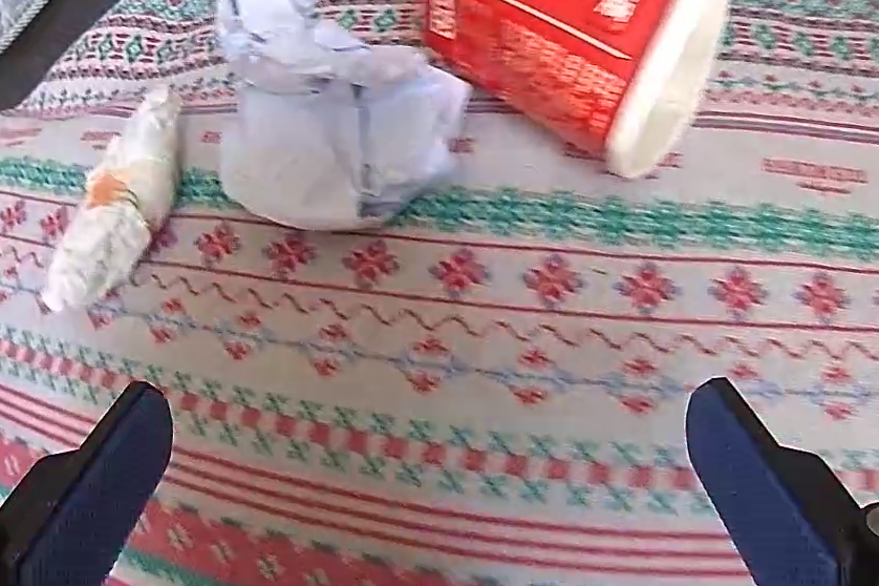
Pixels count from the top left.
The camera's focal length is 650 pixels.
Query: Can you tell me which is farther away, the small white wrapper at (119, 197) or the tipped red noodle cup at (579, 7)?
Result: The small white wrapper is deeper.
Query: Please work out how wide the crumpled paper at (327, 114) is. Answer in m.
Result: That'd be about 0.075 metres.
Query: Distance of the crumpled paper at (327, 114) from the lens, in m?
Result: Roughly 0.196 metres from the viewpoint.
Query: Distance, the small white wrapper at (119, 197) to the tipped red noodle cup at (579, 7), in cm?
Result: Around 16.2 centimetres.
